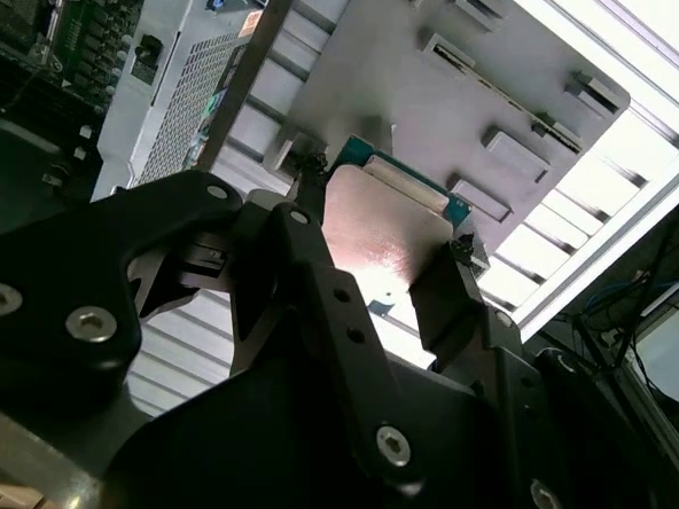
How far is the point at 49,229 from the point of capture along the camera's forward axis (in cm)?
7.5

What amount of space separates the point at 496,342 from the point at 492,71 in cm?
29.1

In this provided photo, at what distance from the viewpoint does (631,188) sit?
1.249ft

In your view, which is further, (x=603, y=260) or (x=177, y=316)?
(x=177, y=316)

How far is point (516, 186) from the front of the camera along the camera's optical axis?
1.243 ft

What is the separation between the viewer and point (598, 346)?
3.994ft

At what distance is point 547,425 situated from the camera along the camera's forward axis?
3.23 inches

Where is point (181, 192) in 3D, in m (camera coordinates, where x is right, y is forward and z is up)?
(-0.035, 0.100, 0.014)

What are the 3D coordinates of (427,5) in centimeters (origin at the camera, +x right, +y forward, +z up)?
(6.2, 31.9, 17.6)

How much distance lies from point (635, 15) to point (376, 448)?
0.38 metres

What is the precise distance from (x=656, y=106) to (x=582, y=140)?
0.239ft

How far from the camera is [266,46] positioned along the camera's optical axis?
329mm

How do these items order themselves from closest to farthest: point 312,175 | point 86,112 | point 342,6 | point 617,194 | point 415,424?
1. point 415,424
2. point 312,175
3. point 342,6
4. point 86,112
5. point 617,194

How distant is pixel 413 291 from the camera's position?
0.15m

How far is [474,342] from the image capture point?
0.367ft

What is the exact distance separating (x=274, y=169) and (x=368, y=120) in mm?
85

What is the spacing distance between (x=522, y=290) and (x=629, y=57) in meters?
0.21

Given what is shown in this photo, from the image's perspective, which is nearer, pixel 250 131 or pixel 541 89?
pixel 541 89

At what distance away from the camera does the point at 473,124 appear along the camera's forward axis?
357 mm

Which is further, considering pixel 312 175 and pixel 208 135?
pixel 208 135

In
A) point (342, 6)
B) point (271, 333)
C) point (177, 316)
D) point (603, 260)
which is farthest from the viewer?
point (177, 316)

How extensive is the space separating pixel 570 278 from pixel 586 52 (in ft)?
0.66

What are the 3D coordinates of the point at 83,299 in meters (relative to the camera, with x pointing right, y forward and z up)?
(-0.037, 0.066, -0.007)
